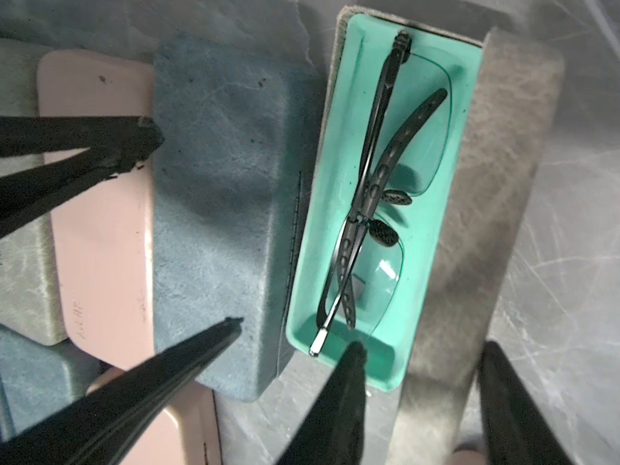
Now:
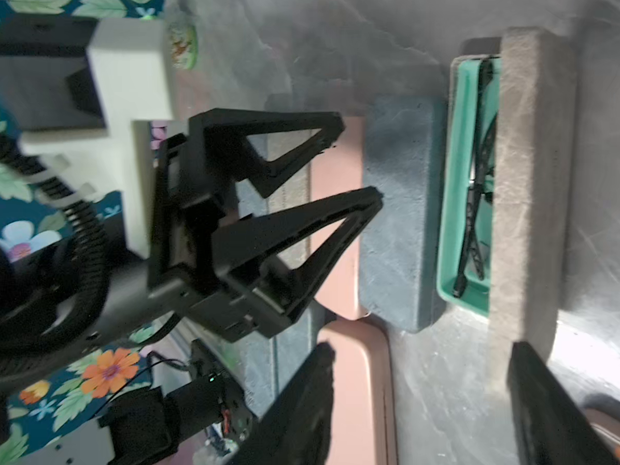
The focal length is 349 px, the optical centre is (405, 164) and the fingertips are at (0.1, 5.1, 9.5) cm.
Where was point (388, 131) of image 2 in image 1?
[202, 114]
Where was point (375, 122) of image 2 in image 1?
[173, 92]
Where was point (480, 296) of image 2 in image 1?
[345, 344]
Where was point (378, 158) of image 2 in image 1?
[182, 156]
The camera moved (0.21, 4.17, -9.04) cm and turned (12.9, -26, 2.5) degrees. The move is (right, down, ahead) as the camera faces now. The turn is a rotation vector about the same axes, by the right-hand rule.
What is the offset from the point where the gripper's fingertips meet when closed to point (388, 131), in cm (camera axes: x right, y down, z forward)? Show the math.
Match in image 1: (202, 114)
Lens distortion: small
Without the rotation = (202, 114) rotated by (-12.9, 26, -2.5) degrees = (380, 200)
Shift in y = 200 - 131 = 69 px
Pixels from centre = 200 - 164 = 36 px
Depth = (focal length * move down - pixels from centre * move ahead) / shift = (349 * 4.17 - 36 * (-9.04)) / 69 = (1455.33 - (-325.44)) / 69 = 1780.77 / 69 = 25.8 cm
Right of the camera = (x - centre x) * depth / focal length = (388 - 405) * 25.8 / 349 = -1.3 cm
Down from the camera = (y - centre y) * depth / focal length = (131 - 164) * 25.8 / 349 = -2.4 cm
Offset = (right, down, depth) - fingertips = (-1.3, -2.4, 25.8) - (0.1, 5.1, 9.5) = (-1.4, -7.5, 16.3) cm
Between the fingers? no
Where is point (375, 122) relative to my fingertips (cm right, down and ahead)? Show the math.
Match in image 1: (173, 92)
Lens distortion: small
Without the rotation = (173, 92) rotated by (-12.9, 26, -2.5) degrees = (360, 183)
Shift in y = 183 - 122 = 61 px
Pixels from centre = 183 - 164 = 19 px
Depth = (focal length * move down - pixels from centre * move ahead) / shift = (349 * 4.17 - 19 * (-9.04)) / 61 = (1455.33 - (-171.76)) / 61 = 1627.09 / 61 = 26.7 cm
Right of the camera ≈ -2.3 cm
Down from the camera ≈ -3.0 cm
Offset = (right, down, depth) - fingertips = (-2.3, -3.0, 26.7) - (0.1, 5.1, 9.5) = (-2.4, -8.1, 17.2) cm
Between the fingers? no
